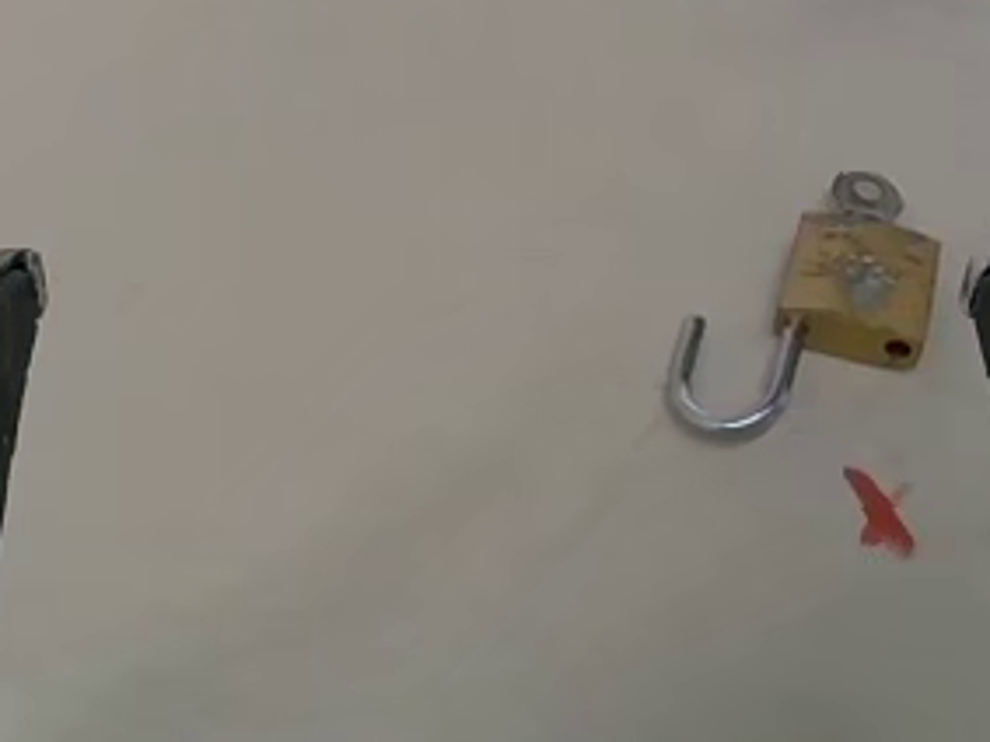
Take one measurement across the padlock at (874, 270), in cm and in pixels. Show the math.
Real size ≈ 2.4 cm
Endpoints: (792, 252), (935, 284)
Size in the image = √((935 − 792)² + (284 − 252)²) = 147 px
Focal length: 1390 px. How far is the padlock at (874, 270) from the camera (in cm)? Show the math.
Distance = focal length × real size / size in the image = 1390 × 2.4 / 147 = 22.7 cm
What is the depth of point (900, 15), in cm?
27.7
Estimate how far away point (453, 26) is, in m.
0.29
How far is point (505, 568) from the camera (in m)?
0.21
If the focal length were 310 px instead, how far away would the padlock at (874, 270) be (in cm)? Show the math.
Distance = focal length × real size / size in the image = 310 × 2.4 / 147 = 5.1 cm
